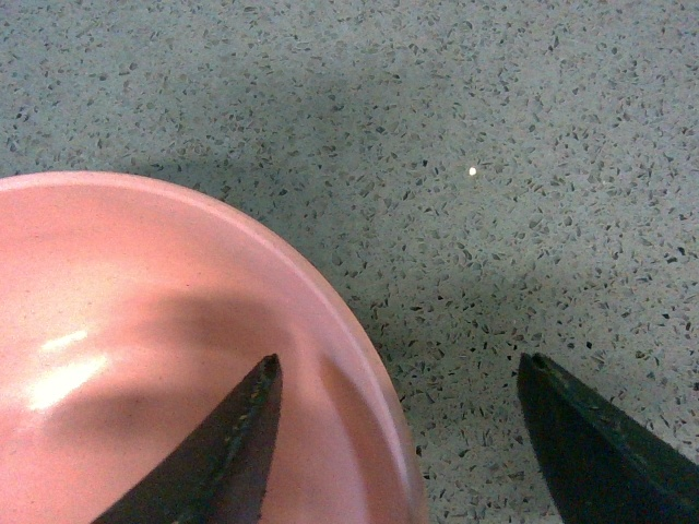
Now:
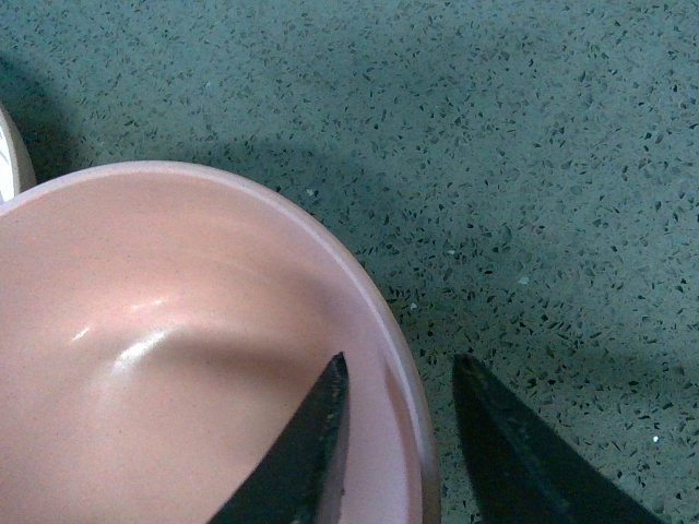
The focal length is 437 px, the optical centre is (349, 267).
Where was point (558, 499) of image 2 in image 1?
on the gripper
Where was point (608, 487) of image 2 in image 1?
on the gripper
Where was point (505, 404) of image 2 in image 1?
on the gripper
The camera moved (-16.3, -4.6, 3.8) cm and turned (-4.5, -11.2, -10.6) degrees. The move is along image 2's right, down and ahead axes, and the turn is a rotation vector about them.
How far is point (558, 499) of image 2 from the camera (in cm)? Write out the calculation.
Same point in image 1: it moves with the camera, so can't triangulate
Depth ≈ 6.0 cm
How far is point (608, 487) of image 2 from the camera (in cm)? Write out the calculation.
Same point in image 1: it moves with the camera, so can't triangulate
Depth ≈ 6.2 cm
